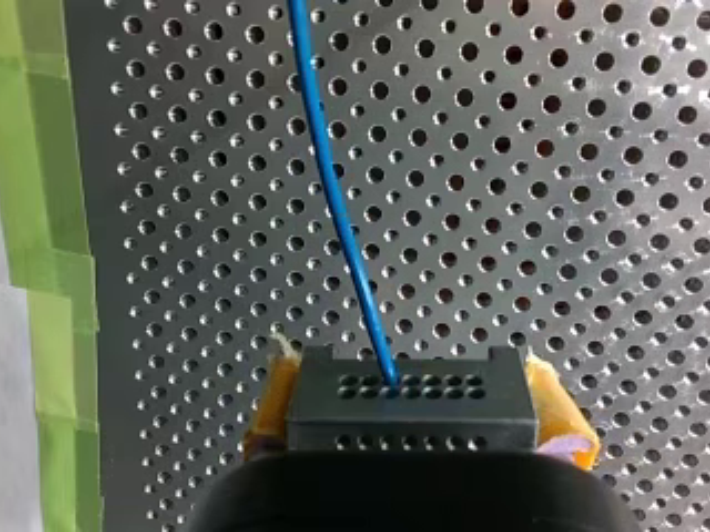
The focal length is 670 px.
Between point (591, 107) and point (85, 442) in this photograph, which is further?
point (85, 442)

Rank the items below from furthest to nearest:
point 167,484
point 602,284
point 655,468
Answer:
point 167,484, point 655,468, point 602,284

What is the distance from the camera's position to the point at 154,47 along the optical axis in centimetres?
33.2

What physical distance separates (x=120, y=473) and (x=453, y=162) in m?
0.282

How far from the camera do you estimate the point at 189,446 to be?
0.408m

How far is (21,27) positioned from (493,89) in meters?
0.231

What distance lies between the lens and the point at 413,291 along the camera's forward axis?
35.3 cm

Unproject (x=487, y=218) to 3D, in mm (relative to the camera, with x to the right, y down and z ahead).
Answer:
(65, -24, 328)

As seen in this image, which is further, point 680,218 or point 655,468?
point 655,468

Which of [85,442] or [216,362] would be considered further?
[85,442]

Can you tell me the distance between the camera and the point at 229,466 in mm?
406

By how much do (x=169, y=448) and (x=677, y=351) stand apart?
0.973 ft

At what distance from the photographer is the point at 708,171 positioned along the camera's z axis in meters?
0.301

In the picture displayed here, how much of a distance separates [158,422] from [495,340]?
0.209 meters

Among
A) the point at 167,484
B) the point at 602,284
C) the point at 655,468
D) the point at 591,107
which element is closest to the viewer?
the point at 591,107

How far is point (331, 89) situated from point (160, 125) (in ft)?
0.292

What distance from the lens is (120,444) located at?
41.7 cm

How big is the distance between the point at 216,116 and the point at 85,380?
0.179 m

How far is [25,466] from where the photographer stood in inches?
17.25

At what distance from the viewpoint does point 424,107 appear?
316 mm

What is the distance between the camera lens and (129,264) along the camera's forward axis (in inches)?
14.73

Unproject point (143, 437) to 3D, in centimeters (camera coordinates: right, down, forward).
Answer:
(-12.8, 10.4, 41.3)

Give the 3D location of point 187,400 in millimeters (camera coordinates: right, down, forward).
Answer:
(-98, 79, 397)
